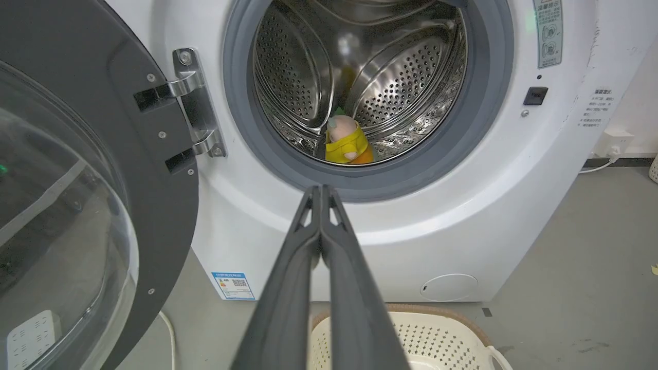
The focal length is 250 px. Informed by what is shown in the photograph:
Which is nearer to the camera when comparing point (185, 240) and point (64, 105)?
point (64, 105)

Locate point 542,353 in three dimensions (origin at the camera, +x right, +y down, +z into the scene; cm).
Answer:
(44.4, 35.7, 48.0)

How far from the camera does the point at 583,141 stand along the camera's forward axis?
0.303m

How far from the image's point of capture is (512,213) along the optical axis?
37.8cm

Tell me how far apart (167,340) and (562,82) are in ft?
2.726

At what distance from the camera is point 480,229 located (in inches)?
15.89

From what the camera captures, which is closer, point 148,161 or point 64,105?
point 64,105

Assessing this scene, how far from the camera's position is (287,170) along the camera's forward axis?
0.376 meters

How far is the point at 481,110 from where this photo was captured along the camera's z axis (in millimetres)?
306

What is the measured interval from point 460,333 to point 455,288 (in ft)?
0.375

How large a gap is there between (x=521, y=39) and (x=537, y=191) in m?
0.216

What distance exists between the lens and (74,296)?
0.252 meters

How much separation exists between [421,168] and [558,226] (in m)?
0.678

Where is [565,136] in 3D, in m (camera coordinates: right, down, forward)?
(0.302, -0.054, 0.299)

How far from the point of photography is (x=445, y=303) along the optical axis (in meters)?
0.576

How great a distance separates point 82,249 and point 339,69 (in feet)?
2.016

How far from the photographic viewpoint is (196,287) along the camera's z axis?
642 mm

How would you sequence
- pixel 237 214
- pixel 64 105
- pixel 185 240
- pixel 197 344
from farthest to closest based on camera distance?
pixel 197 344, pixel 237 214, pixel 185 240, pixel 64 105

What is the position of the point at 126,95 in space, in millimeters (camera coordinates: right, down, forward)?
(-185, -78, 228)

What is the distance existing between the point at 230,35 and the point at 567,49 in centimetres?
37.2

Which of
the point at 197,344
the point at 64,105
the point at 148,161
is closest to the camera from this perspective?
the point at 64,105

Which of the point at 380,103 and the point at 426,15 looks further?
the point at 380,103

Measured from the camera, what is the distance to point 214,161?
36.8cm
